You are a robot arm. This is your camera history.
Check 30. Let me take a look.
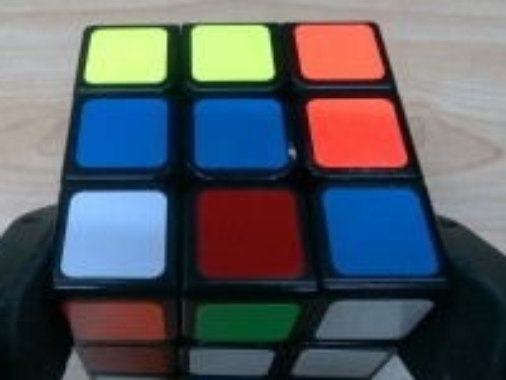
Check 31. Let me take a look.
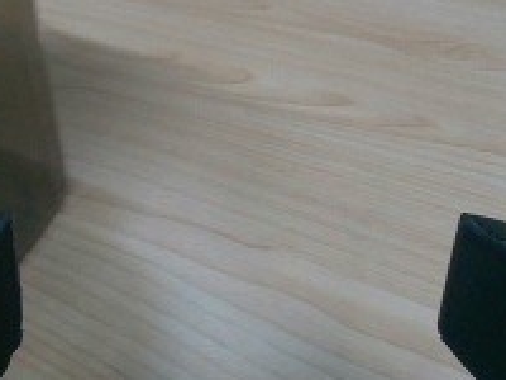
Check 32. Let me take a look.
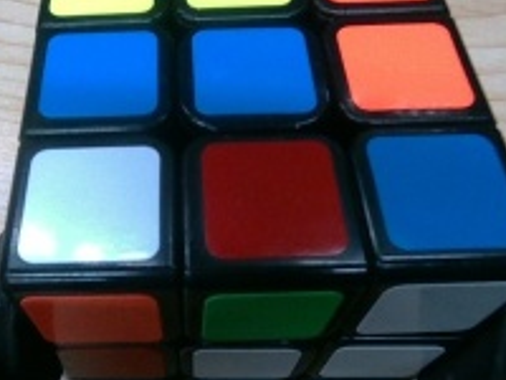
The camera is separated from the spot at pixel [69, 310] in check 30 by 7.1 centimetres.
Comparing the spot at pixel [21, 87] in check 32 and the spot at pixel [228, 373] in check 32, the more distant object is the spot at pixel [21, 87] in check 32.
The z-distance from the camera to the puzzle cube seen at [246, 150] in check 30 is 8.0 centimetres.
